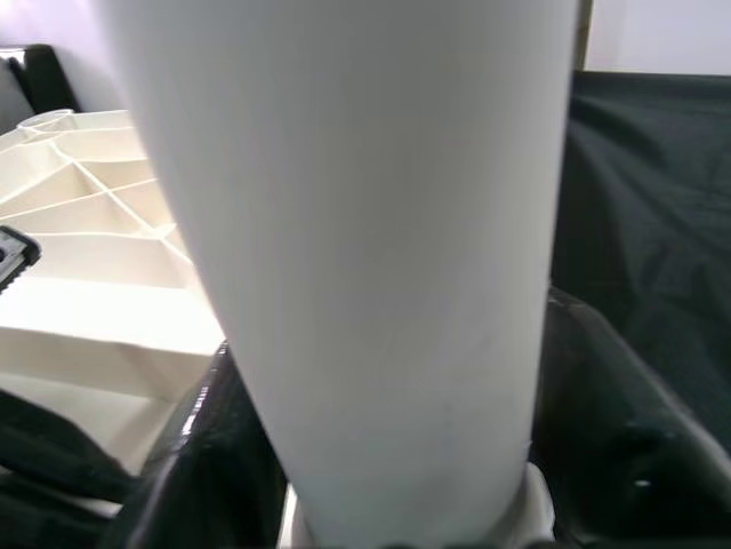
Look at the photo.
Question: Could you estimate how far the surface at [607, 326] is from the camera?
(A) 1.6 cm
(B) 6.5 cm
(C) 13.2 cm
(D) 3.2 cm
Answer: B

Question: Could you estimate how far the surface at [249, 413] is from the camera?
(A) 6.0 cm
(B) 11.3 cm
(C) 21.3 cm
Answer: A

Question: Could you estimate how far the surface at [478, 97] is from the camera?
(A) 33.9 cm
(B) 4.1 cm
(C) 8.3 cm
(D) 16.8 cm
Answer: B

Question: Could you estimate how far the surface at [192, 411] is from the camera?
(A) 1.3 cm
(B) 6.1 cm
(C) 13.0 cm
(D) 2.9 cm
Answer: B

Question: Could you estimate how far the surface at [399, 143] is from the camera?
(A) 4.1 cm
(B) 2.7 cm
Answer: A

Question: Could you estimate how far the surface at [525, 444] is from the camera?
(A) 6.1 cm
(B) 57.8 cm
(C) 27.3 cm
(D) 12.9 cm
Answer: A

